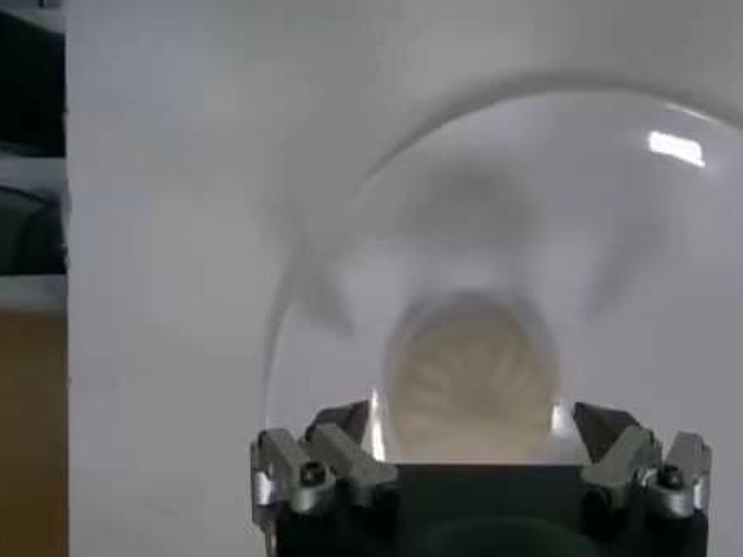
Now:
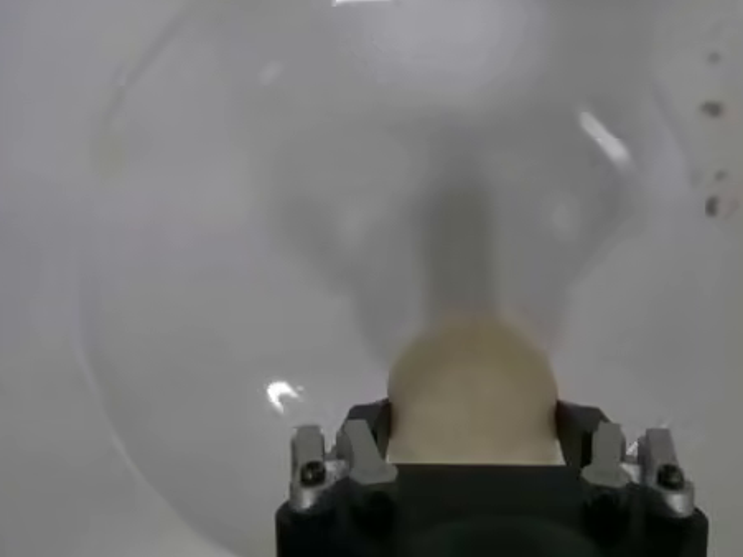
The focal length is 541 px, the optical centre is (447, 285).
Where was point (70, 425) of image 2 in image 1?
[252, 555]
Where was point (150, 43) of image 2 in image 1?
[338, 180]
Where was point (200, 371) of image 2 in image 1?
hidden
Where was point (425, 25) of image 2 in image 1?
[603, 155]
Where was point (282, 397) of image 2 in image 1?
hidden
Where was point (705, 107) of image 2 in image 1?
out of view
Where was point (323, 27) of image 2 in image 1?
[505, 161]
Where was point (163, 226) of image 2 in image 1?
[349, 358]
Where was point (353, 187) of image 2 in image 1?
[530, 315]
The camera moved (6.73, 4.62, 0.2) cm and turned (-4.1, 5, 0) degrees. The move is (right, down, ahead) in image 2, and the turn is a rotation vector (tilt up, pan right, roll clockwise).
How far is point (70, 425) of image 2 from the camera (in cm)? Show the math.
Match in image 1: (252, 555)
Lens distortion: small
Corrected for the turn = (252, 555) rotated by (4.1, -5, 0) degrees = (204, 517)
Parallax in x = 204 − 70 = 134 px
Pixels from centre = 204 − 447 = -243 px
Depth = (focal length × move right − pixels from centre × move ahead) / parallax = (541 × 6.73 − (-243) × 0.2) / 134 = (3640.93 − (-48.6)) / 134 = 3689.53 / 134 = 27.5 cm
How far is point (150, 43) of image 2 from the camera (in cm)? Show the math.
Match in image 1: (338, 180)
Lens distortion: small
Corrected for the turn = (338, 180) rotated by (4.1, -5, 0) degrees = (286, 136)
Parallax in x = 286 − 150 = 136 px
Pixels from centre = 286 − 447 = -161 px
Depth = (focal length × move right − pixels from centre × move ahead) / parallax = (541 × 6.73 − (-161) × 0.2) / 136 = (3640.93 − (-32.2)) / 136 = 3673.13 / 136 = 27.0 cm
